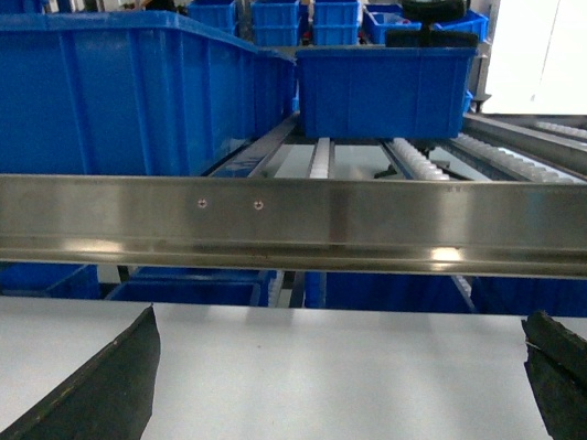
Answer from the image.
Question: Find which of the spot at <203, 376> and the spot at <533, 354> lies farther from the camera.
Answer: The spot at <203, 376> is deeper.

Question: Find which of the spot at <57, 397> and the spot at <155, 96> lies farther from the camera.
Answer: The spot at <155, 96> is deeper.

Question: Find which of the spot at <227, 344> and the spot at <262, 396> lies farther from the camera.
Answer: The spot at <227, 344> is deeper.

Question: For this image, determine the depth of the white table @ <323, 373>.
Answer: Somewhere near 43.4 cm.

